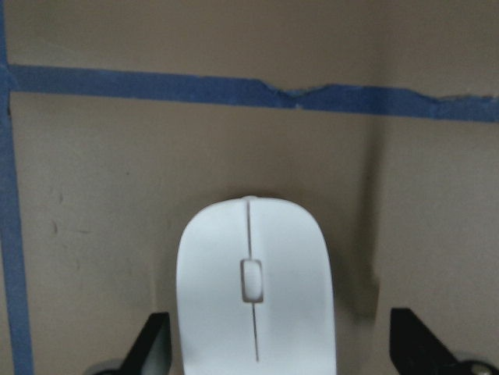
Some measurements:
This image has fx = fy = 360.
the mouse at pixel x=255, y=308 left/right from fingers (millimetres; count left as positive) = 11
